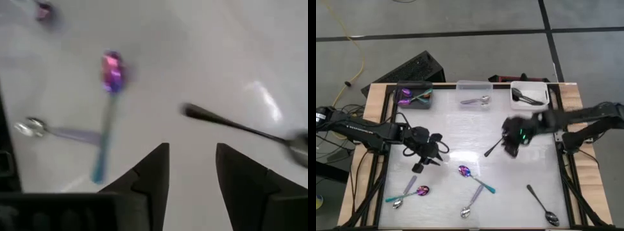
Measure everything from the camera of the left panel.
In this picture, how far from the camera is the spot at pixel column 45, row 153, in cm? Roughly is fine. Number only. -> 38
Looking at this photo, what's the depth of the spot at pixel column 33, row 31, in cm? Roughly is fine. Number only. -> 44
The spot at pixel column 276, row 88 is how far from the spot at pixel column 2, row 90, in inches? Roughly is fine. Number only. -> 20
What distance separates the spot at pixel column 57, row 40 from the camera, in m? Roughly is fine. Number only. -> 0.41
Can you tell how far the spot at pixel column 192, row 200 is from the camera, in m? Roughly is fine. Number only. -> 0.27
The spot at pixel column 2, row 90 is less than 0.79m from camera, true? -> yes
